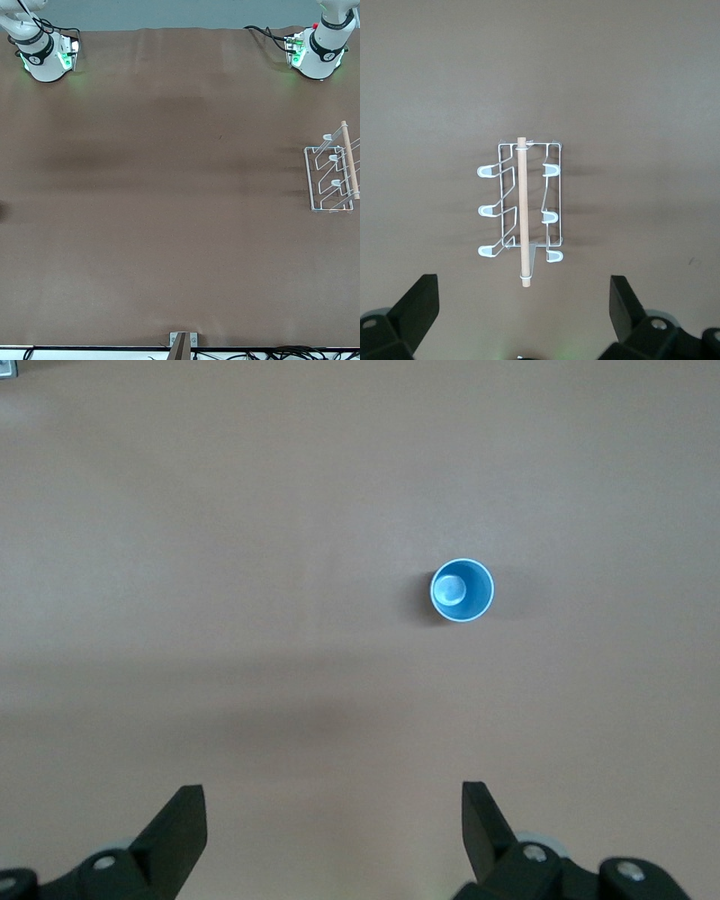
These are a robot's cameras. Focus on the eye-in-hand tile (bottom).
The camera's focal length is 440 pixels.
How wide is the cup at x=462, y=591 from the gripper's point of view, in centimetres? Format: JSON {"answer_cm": 9.0}
